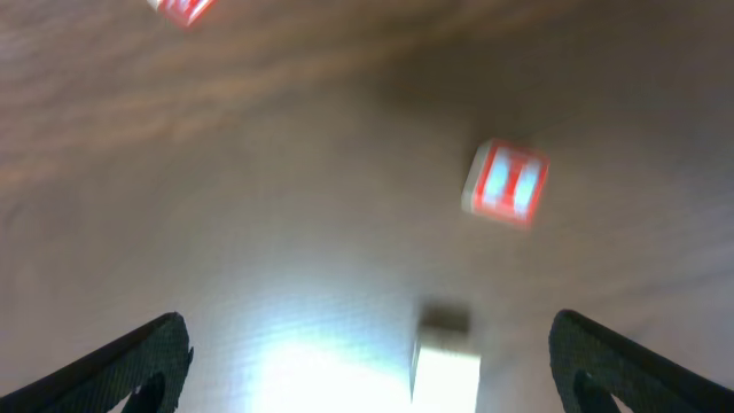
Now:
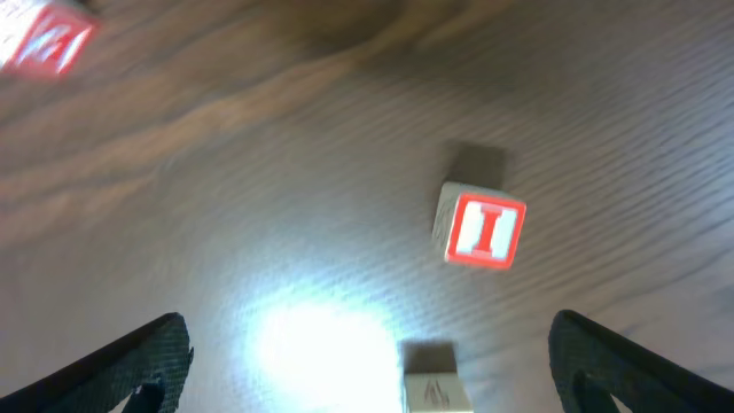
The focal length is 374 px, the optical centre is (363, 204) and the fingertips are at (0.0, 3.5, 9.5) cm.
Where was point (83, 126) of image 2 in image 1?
[190, 66]
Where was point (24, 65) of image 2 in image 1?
[172, 8]
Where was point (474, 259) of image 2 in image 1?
[498, 214]
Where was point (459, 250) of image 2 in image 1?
[485, 202]
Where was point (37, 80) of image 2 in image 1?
[172, 25]
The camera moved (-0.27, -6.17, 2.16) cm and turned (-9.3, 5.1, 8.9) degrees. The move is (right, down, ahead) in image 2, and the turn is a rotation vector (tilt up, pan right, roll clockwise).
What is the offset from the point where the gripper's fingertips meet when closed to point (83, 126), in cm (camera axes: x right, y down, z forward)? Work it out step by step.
In image 1: (190, 66)
Lens distortion: small
With the camera's turn undone = (190, 66) rotated by (9.3, -5.1, -8.9) degrees = (106, 19)
Shift in y = 19 - 126 = -107 px
Pixels from centre = 19 - 204 = -185 px
Depth = (focal length * move down - pixels from centre * move ahead) / shift = (374 * (-6.17) - (-185) * 2.16) / (-107) = (-2307.58 - (-399.6)) / (-107) = -1907.98 / (-107) = 17.8 cm
Right of the camera ≈ -13.5 cm
Down from the camera ≈ -3.8 cm
Offset = (right, down, depth) - fingertips = (-13.5, -3.8, 17.8) - (0.0, 3.5, 9.5) = (-13.5, -7.3, 8.3) cm
Between the fingers? no
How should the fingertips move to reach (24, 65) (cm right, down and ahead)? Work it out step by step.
In image 1: (172, 8)
Lens distortion: small
With the camera's turn undone = (172, 8) rotated by (9.3, -5.1, -8.9) degrees = (66, -50)
Shift in y = -50 - 65 = -115 px
Pixels from centre = -50 - 204 = -254 px
Depth = (focal length * move down - pixels from centre * move ahead) / shift = (374 * (-6.17) - (-254) * 2.16) / (-115) = (-2307.58 - (-548.64)) / (-115) = -1758.94 / (-115) = 15.3 cm
Right of the camera ≈ -14.1 cm
Down from the camera ≈ -5.7 cm
Offset = (right, down, depth) - fingertips = (-14.1, -5.7, 15.3) - (0.0, 3.5, 9.5) = (-14.1, -9.2, 5.8) cm
Between the fingers? no
